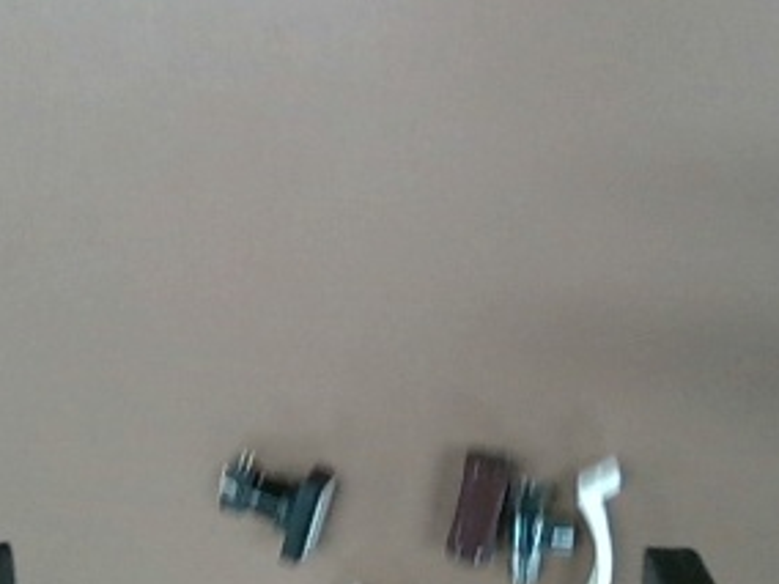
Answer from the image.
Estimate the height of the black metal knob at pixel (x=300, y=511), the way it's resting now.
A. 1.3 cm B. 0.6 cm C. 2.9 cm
C. 2.9 cm
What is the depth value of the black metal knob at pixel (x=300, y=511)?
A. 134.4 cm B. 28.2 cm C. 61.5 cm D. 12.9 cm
C. 61.5 cm
